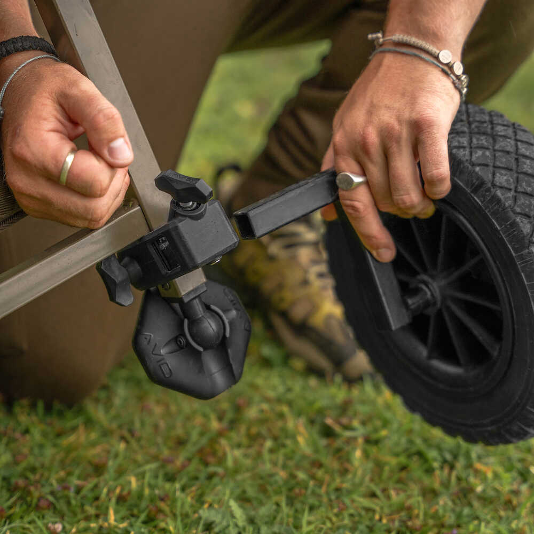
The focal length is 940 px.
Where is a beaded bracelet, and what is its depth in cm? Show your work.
Pixel: (432, 52)
Endpoints: (369, 33), (468, 78)
Span in the image = sqrt((468 - 369)^2 + (78 - 33)^2) = 109 px
Real span: about 7.0 cm
Distance from the camera = focal length * real span / span in the image = 940 * 7.0 / 109 = 60.4 cm
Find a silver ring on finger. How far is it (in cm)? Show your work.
Pixel: (67, 167)
Endpoints: (60, 184), (72, 149)
Span in the image = sqrt((72 - 60)^2 + (184 - 149)^2) = 37 px
Real span: about 2.1 cm
Distance from the camera = focal length * real span / span in the image = 940 * 2.1 / 37 = 53.4 cm
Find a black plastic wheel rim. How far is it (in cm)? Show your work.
Pixel: (459, 304)
Endpoints: (430, 217), (477, 392)
Span in the image = sqrt((477 - 430)^2 + (392 - 217)^2) = 181 px
Real span: about 12.7 cm
Distance from the camera = focal length * real span / span in the image = 940 * 12.7 / 181 = 66.0 cm
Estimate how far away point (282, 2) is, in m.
0.81
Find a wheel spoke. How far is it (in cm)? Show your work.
Pixel: (458, 339)
Endpoints: (445, 307), (469, 366)
Span in the image = sqrt((469 - 445)^2 + (366 - 307)^2) = 64 px
Real span: about 4.5 cm
Distance from the camera = focal length * real span / span in the image = 940 * 4.5 / 64 = 66.1 cm
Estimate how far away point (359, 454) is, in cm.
73.1
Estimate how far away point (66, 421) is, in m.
0.78
